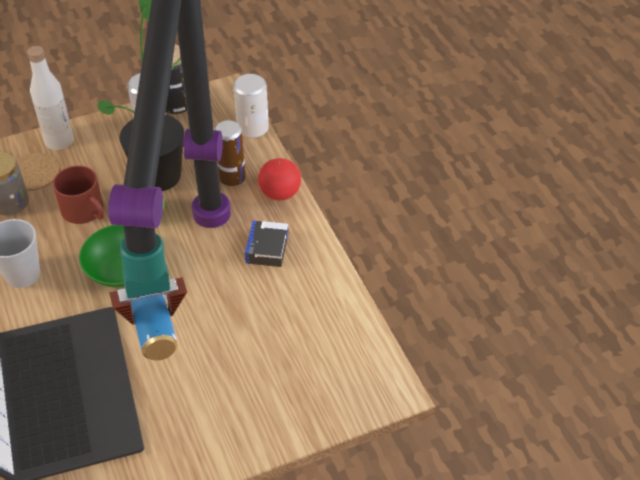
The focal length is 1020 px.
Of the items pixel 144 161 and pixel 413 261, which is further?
pixel 413 261

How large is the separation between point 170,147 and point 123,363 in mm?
438

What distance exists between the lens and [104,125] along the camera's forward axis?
2.140 m

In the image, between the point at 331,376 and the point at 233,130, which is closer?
the point at 331,376

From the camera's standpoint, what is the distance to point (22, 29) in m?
3.861

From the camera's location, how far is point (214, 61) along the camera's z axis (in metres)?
3.728

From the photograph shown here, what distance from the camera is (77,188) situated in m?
1.995

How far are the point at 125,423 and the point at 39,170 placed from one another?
25.19 inches

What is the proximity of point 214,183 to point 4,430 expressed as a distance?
1.877ft

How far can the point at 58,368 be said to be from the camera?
5.647ft

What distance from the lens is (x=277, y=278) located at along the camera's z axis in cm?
186.4

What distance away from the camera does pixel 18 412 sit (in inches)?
65.54

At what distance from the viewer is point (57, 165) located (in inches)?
80.96

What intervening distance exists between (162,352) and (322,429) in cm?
32.1

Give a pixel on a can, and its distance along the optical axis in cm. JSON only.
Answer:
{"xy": [251, 105], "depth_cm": 204.1}

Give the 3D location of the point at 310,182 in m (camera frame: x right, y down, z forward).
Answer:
(-0.031, -0.187, 3.316)

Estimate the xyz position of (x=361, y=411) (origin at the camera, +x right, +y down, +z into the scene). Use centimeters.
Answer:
(6.8, 28.2, 167.7)

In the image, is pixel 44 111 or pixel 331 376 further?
pixel 44 111
